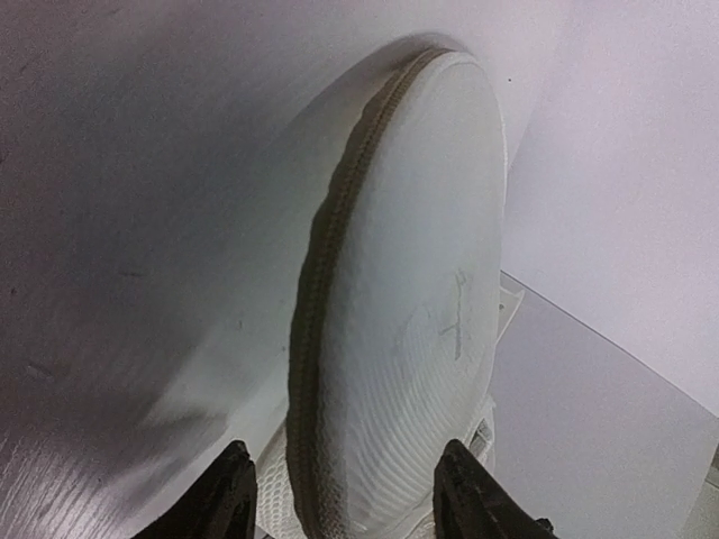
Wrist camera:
1. distance from camera to the point at (392, 33)?
6.3 cm
2. Which one is closer to the lens, the point at (233, 454) or the point at (139, 310), in this image?
the point at (139, 310)
3. Say the depth of the point at (681, 240).
46.0 cm
4. Which is closer to the camera if you compare the point at (612, 249) and the point at (316, 111)?
the point at (316, 111)
5. Is the point at (140, 440) at less than 4 cm from the camera? (Y/N)
N
6. What is the direct line distance between the point at (316, 111) and the point at (233, 454)?
7.7 cm
